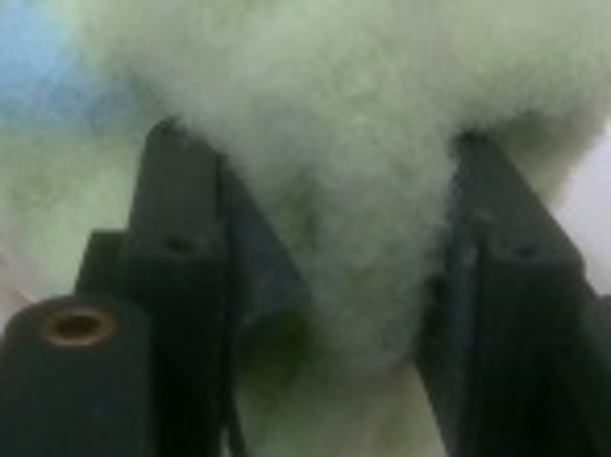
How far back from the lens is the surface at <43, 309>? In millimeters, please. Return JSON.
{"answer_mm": 67}
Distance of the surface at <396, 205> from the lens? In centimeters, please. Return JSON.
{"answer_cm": 8.0}
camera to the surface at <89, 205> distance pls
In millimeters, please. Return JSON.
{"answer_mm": 99}
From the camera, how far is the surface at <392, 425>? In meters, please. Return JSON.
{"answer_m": 0.093}
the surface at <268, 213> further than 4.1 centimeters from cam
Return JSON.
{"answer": true}
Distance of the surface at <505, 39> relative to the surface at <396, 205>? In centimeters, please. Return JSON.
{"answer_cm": 2.1}
